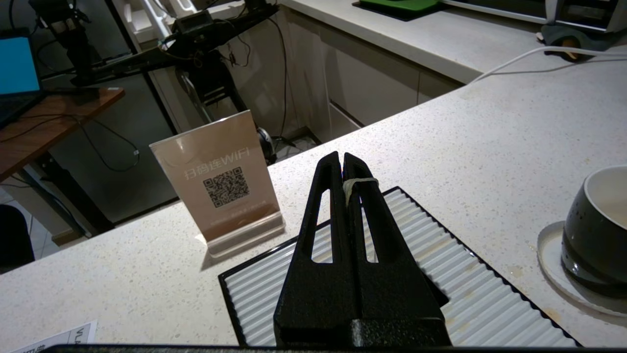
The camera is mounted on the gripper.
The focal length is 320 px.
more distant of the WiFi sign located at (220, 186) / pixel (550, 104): Pixel (550, 104)
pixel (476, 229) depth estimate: 375 mm
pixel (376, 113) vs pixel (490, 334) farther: Pixel (376, 113)
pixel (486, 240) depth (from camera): 362 mm
